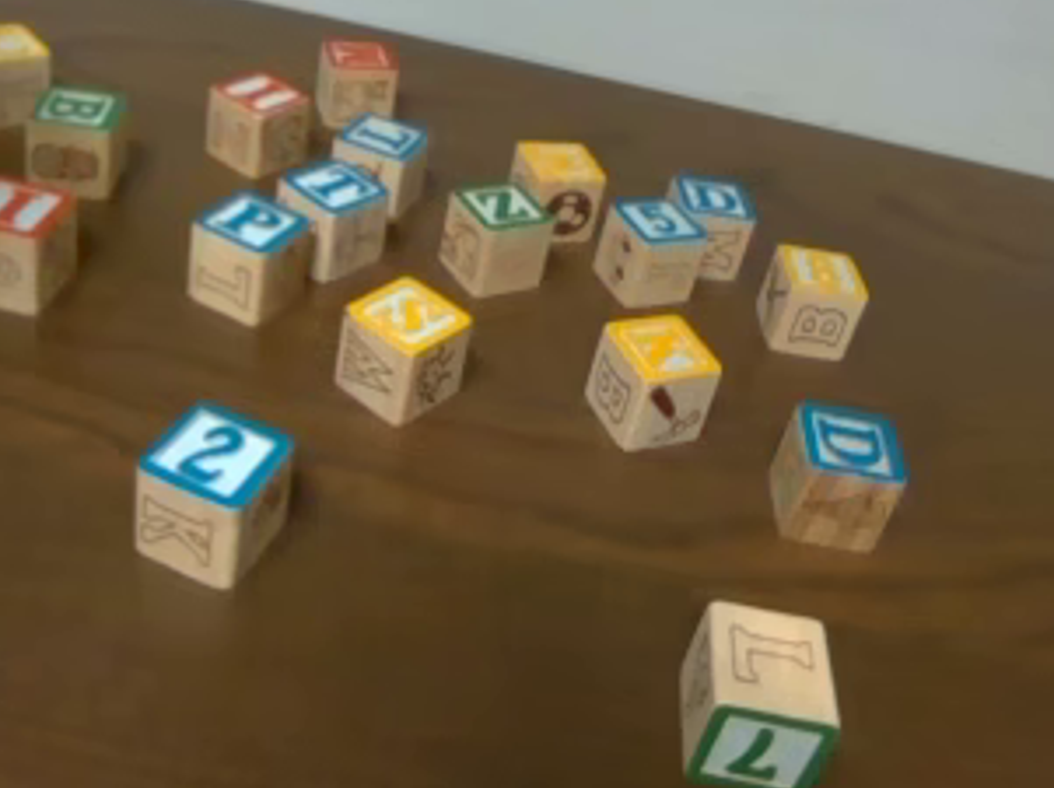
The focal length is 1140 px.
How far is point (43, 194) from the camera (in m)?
0.369
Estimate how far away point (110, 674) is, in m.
0.265
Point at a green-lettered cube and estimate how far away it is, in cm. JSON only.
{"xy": [761, 723], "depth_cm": 26.0}
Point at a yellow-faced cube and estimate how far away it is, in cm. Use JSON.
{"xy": [404, 344], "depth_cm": 34.3}
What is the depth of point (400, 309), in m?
0.357
